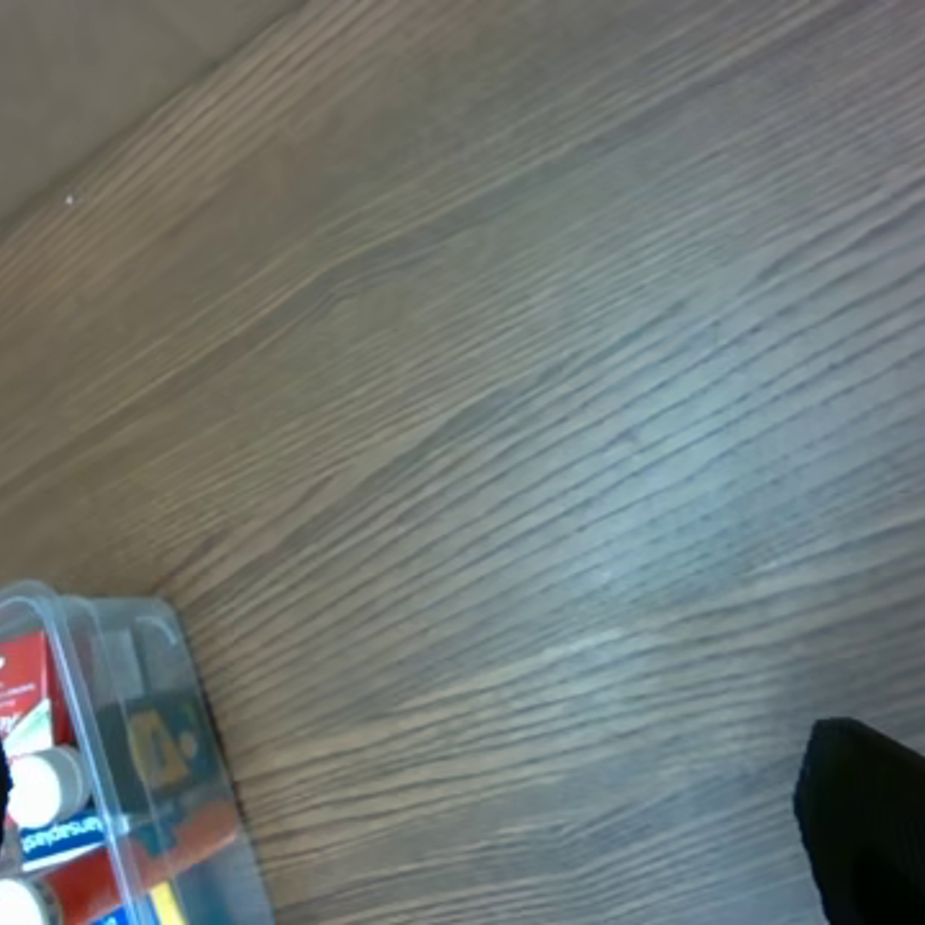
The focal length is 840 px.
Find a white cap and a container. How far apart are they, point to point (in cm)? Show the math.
White cap: at (47, 772), depth ~ 39.4 cm
Container: at (109, 697), depth ~ 39.2 cm
Offset in the image plane ~ 4.7 cm
Depth offset = 39.4 - 39.2 = 0.2 cm
Distance = sqrt(offset in the image plane**2 + depth offset**2) = sqrt(4.7**2 + 0.2**2) = 4.7 cm
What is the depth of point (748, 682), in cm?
34.9
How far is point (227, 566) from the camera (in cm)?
45.7
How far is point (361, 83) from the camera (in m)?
0.450
